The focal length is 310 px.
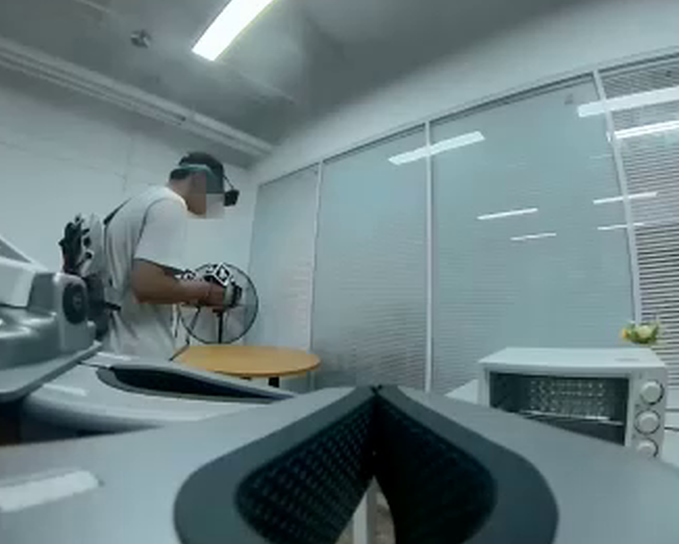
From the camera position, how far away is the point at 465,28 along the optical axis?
1.752m

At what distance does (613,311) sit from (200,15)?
11.985ft

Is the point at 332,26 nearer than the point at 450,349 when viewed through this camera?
No

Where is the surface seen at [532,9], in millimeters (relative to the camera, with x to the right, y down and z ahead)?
(1222, -1691, 1387)

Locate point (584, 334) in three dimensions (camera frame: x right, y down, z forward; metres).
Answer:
(1.133, 0.325, 1.220)

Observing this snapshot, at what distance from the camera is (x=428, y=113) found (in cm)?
195.2

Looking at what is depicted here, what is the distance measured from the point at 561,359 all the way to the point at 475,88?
178.7cm

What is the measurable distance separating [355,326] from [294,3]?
2714 mm

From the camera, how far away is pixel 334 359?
2.365m

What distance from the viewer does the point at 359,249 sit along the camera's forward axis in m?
2.286

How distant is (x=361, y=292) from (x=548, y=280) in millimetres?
1237

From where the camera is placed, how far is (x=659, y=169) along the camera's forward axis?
0.960 meters

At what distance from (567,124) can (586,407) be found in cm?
140.9

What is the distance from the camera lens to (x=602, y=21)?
3.534ft

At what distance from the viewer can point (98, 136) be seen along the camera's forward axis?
8.414ft

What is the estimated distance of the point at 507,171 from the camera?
1536 millimetres

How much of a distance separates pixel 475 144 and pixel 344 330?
155.7cm

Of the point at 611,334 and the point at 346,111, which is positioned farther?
the point at 346,111

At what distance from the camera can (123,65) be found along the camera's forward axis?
8.632 ft

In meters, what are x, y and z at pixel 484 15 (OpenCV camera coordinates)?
(0.994, -1.807, 1.644)

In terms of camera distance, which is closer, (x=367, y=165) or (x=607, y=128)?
(x=607, y=128)

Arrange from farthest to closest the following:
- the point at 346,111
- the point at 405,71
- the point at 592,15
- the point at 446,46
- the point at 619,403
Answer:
the point at 346,111
the point at 405,71
the point at 446,46
the point at 592,15
the point at 619,403

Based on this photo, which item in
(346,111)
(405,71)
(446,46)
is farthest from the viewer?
(346,111)
